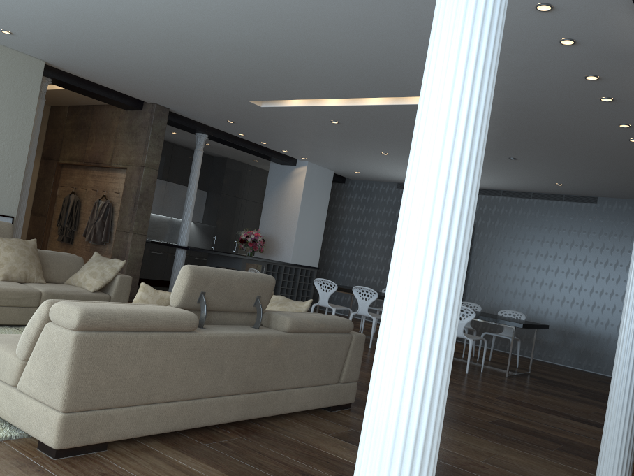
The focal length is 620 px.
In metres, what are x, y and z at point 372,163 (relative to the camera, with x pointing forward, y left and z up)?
(11.30, -1.01, 1.36)

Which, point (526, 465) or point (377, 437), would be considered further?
point (526, 465)

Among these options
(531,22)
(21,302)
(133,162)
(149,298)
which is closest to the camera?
(149,298)

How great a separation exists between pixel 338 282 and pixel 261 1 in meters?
9.44

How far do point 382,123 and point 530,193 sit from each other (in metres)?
4.80

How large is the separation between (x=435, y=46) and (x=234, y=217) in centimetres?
1286

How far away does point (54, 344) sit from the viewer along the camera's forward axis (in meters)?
2.88

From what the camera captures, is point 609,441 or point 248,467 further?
point 609,441

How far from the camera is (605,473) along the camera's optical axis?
374cm

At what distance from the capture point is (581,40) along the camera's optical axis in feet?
14.9

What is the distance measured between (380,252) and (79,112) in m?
6.54

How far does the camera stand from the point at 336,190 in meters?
14.1

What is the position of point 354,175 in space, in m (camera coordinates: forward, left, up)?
(13.26, -0.80, 1.33)

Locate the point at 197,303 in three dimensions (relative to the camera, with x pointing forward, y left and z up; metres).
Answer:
(3.65, 0.70, -0.39)

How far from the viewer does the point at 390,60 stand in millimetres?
5650

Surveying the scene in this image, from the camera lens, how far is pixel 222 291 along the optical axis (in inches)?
148

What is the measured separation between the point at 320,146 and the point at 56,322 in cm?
794

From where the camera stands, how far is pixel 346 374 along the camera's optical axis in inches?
184

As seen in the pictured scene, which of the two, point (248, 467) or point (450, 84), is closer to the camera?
point (450, 84)

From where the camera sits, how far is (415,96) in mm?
6667

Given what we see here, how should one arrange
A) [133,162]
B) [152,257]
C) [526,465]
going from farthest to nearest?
1. [152,257]
2. [133,162]
3. [526,465]

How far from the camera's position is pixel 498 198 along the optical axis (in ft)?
39.0

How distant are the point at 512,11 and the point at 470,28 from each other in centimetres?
323
